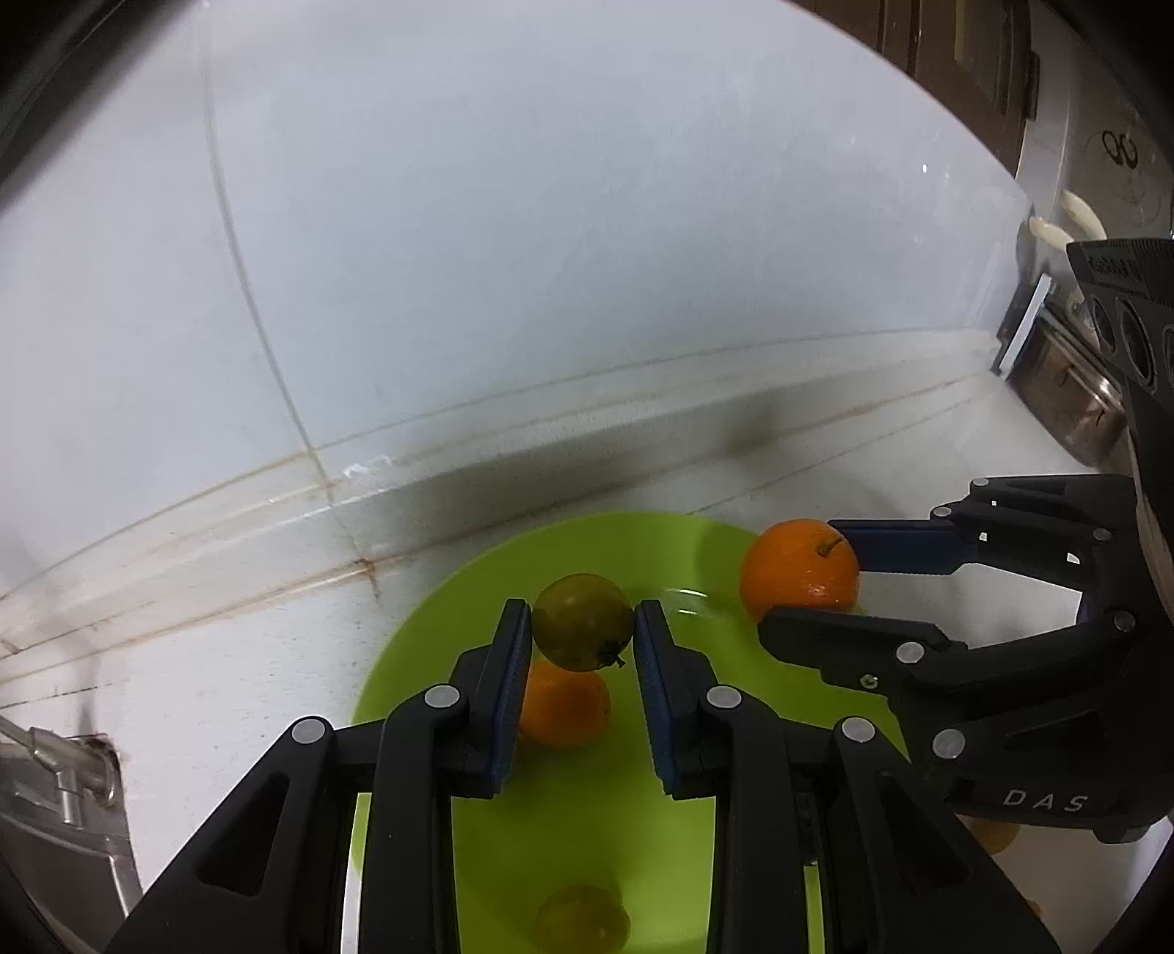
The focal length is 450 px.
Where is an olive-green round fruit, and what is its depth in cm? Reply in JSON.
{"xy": [580, 614], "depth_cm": 11.1}
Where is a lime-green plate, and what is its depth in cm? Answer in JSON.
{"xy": [588, 816], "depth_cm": 12.8}
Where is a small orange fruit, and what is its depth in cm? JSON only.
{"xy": [800, 564], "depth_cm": 11.6}
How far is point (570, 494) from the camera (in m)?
0.221
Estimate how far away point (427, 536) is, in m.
0.199
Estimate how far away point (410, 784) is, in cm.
5.3
